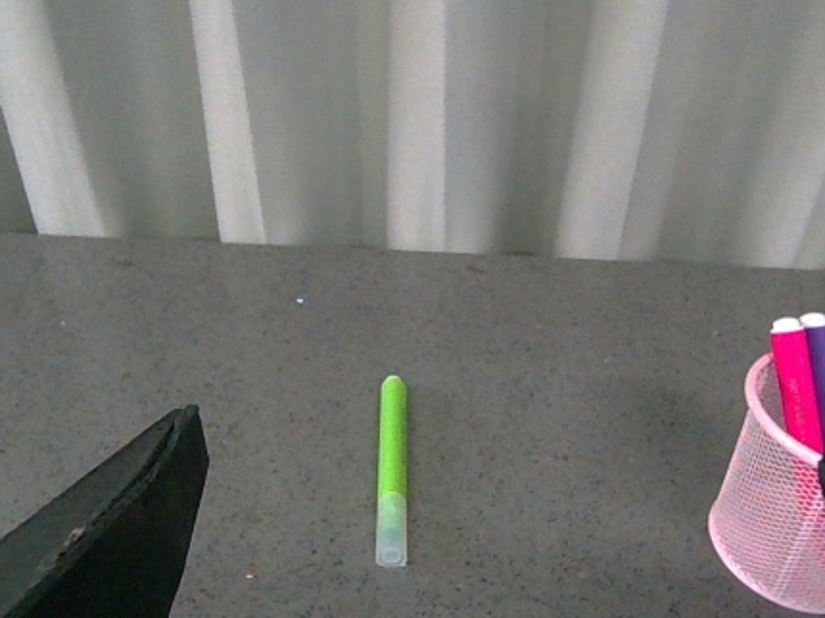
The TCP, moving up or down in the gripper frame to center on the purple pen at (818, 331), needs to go 122 mm down.
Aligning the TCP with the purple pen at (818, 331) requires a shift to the right.
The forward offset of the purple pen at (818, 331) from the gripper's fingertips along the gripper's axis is 208 mm.
